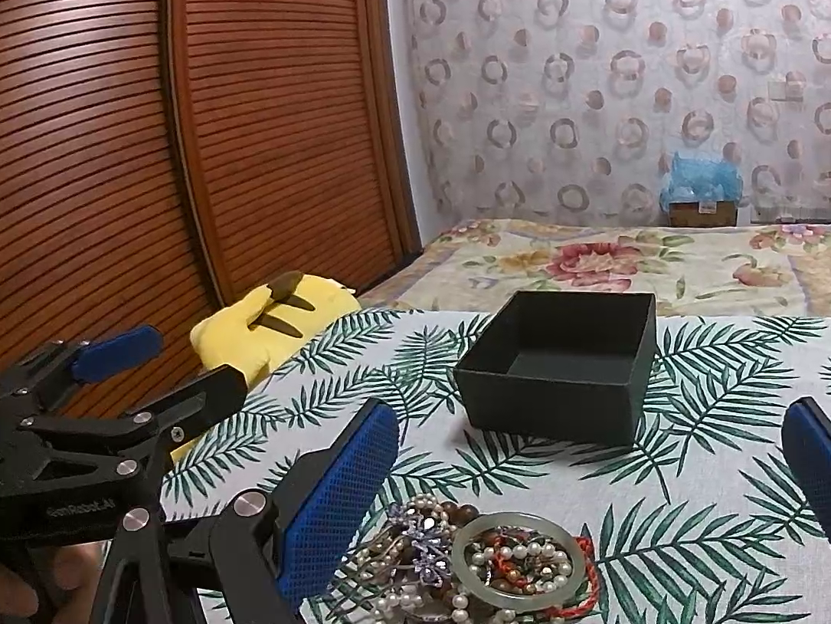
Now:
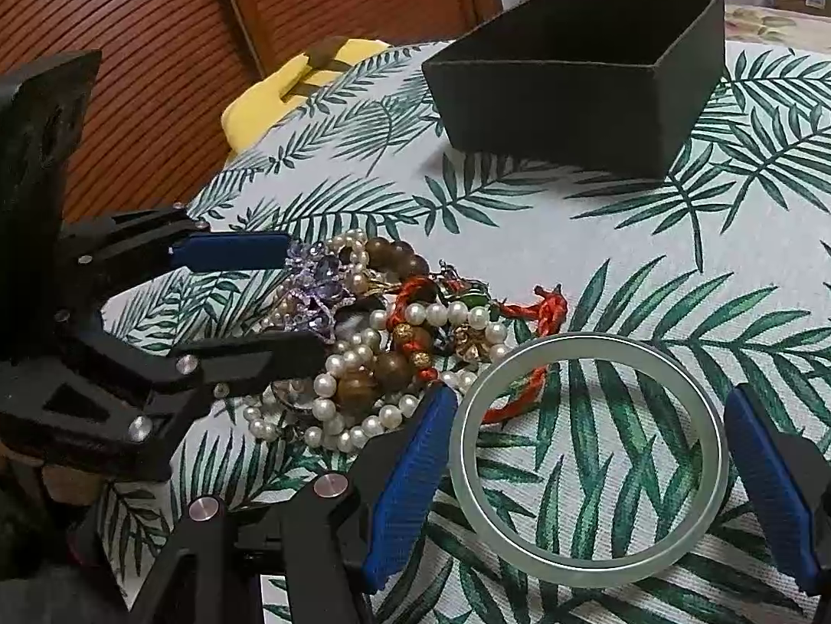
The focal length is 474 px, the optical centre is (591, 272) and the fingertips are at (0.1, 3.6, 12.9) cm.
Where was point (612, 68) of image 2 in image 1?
[598, 385]
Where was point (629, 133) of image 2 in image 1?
[608, 422]
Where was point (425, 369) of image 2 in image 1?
[525, 583]
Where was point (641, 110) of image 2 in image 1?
[617, 410]
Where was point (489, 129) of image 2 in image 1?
[503, 417]
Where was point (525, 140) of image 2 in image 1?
[532, 425]
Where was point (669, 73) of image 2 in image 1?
[634, 384]
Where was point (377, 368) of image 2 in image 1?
[490, 587]
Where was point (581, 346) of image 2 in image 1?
[611, 558]
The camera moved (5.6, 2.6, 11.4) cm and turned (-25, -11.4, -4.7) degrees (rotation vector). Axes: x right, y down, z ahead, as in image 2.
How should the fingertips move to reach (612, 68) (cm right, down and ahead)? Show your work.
Match in image 1: (598, 385)
Lens distortion: too large to triangulate
Depth ≈ 17.5 cm
Right of the camera ≈ 0.8 cm
Down from the camera ≈ -8.1 cm
From the fingertips = (right, down, depth) − fingertips = (0.8, -8.1, 17.5) − (0.1, 3.6, 12.9) = (0.7, -11.7, 4.6) cm
Would the fingertips close on that exact spot? no
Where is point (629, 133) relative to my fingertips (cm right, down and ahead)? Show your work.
Match in image 1: (608, 422)
Lens distortion: too large to triangulate
Depth ≈ 19.7 cm
Right of the camera ≈ 1.6 cm
Down from the camera ≈ -6.0 cm
From the fingertips = (right, down, depth) − fingertips = (1.6, -6.0, 19.7) − (0.1, 3.6, 12.9) = (1.5, -9.6, 6.8) cm
Would the fingertips close on that exact spot? no
